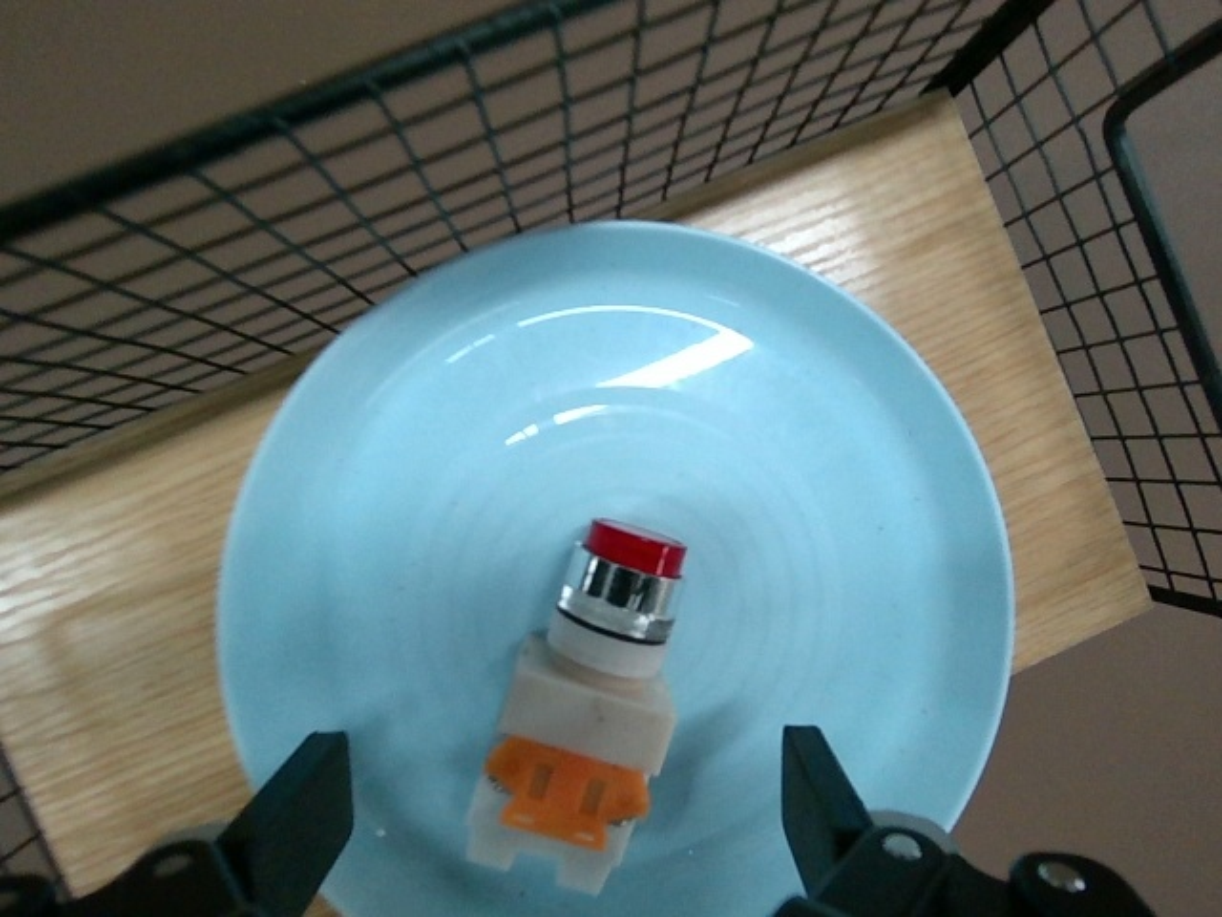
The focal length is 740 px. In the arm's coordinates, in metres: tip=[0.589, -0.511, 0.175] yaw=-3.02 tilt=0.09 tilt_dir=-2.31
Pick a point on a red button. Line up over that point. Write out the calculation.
Red button: pixel (592, 698)
Going straight down, the gripper lands at: (570, 735)
Offset right in the picture: about 0.005 m
Offset up in the picture: about 0.009 m
Picture right, in the arm's axes = (cos(yaw), sin(yaw)) = (cos(-3.02), sin(-3.02)) = (-0.993, -0.121)
Picture up, in the arm's axes = (-sin(yaw), cos(yaw)) = (0.121, -0.993)
Move = offset right * picture right + offset up * picture up = 0.005 * (-0.993, -0.121) + 0.009 * (0.121, -0.993) = (-0.004, -0.010) m
New position = tip + move = (0.589, -0.511) + (-0.004, -0.010) = (0.585, -0.521) m
Length of the move = sqrt((-0.004)^2 + (-0.010)^2) = 0.011 m
Lined up before moving (within 0.02 m)? 0.011 < 0.02, so yes
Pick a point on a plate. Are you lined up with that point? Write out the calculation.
Plate: pixel (800, 461)
Going straight down, the gripper lands at: (570, 735)
Offset right in the picture: about 0.063 m
Offset up in the picture: about 0.062 m
Picture right, in the arm's axes = (cos(yaw), sin(yaw)) = (cos(-3.02), sin(-3.02)) = (-0.993, -0.121)
Picture up, in the arm's axes = (-sin(yaw), cos(yaw)) = (0.121, -0.993)
Move = offset right * picture right + offset up * picture up = 0.063 * (-0.993, -0.121) + 0.062 * (0.121, -0.993) = (-0.055, -0.069) m
New position = tip + move = (0.589, -0.511) + (-0.055, -0.069) = (0.534, -0.580) m
Length of the move = sqrt((-0.055)^2 + (-0.069)^2) = 0.088 m
Lined up (within 0.02 m)? 0.088 >= 0.02, so no
